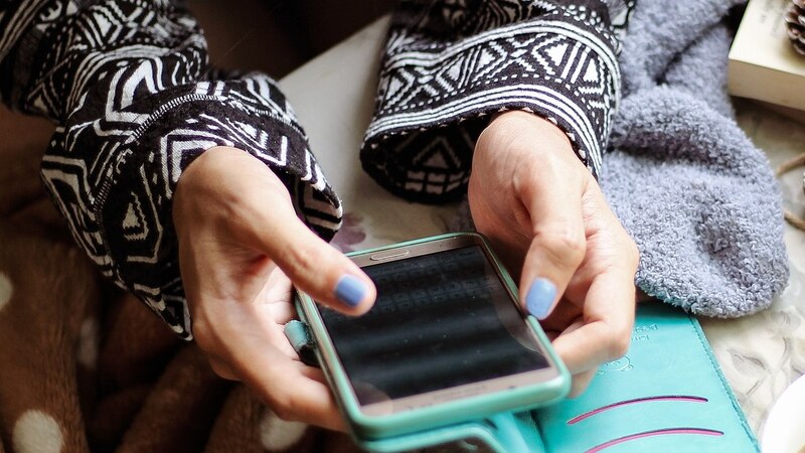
**Question:** Judging by the image, how wide do you think the smartphone is? Measure in inches. Roughly is fine. Just the number.
**Answer:** 3

**Question:** How far should the jaws open to grab the teal phone case at <442, 411>? Measure in inches. Roughly is fine. Just the number.
**Answer:** 3

